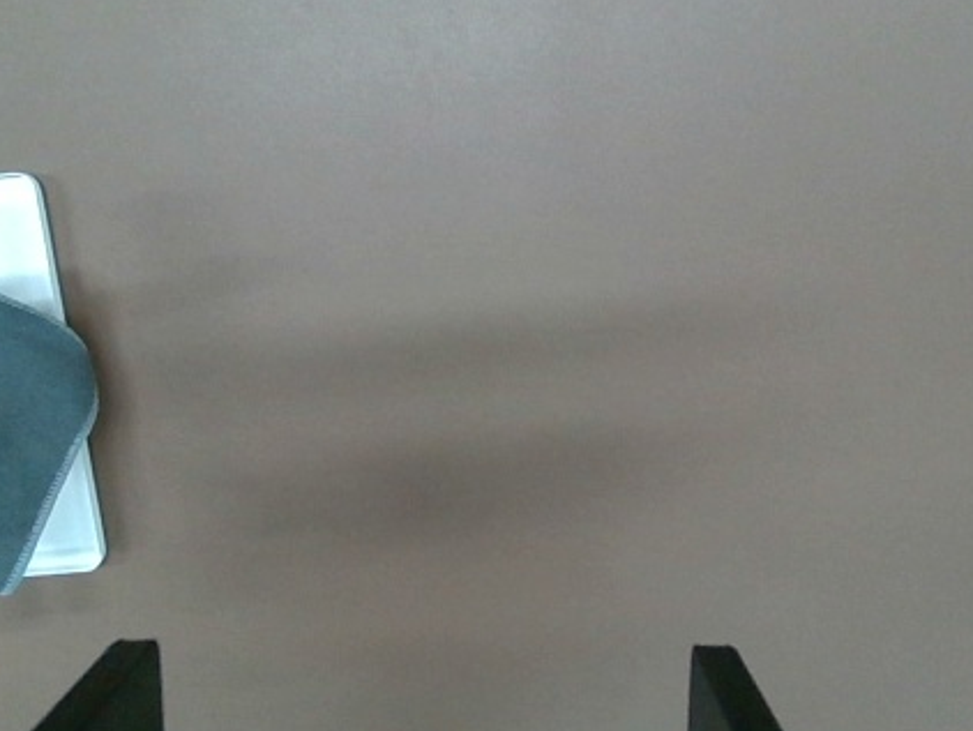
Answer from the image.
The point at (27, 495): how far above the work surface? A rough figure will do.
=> It's 9 centimetres up.
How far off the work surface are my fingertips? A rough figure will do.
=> The tips are 37 centimetres up.
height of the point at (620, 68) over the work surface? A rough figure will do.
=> It's 0 centimetres up.
